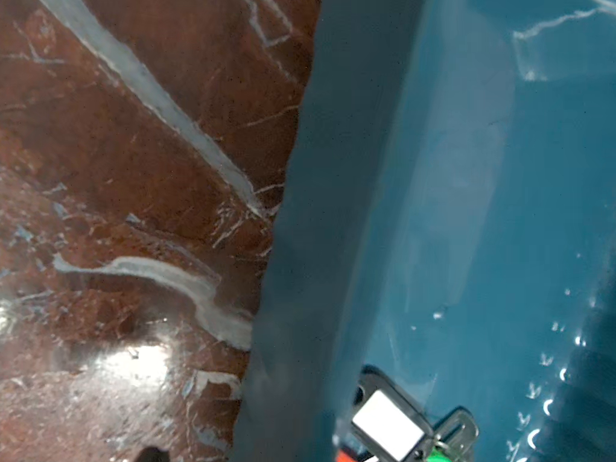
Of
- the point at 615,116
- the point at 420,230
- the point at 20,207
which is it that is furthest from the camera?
the point at 615,116

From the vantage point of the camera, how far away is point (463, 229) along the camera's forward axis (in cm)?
15.2

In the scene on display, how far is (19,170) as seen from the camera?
0.296 feet

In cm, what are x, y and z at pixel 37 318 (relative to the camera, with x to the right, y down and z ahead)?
(-7.4, 2.3, 10.0)

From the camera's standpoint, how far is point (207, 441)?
5.19 inches

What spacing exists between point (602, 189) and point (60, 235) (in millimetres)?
186

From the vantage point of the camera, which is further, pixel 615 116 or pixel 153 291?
pixel 615 116

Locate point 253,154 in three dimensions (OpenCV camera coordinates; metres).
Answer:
(-0.016, -0.021, 0.116)

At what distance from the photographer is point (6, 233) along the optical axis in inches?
3.62

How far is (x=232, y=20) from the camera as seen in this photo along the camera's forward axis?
4.12 inches

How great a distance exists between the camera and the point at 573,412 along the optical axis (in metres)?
0.186

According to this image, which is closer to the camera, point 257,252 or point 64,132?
point 64,132

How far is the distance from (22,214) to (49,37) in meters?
0.041

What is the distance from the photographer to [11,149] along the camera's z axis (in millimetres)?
89

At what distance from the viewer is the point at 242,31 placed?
4.19 inches

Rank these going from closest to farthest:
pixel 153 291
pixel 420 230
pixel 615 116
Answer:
pixel 153 291 < pixel 420 230 < pixel 615 116

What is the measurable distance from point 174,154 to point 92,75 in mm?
27

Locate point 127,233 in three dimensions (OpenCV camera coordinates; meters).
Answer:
(-0.050, 0.001, 0.105)

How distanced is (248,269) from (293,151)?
36 mm

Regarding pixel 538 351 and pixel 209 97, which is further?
pixel 538 351

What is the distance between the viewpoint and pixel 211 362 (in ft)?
0.412

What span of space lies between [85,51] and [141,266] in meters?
0.054

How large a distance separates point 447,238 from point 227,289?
0.254 feet
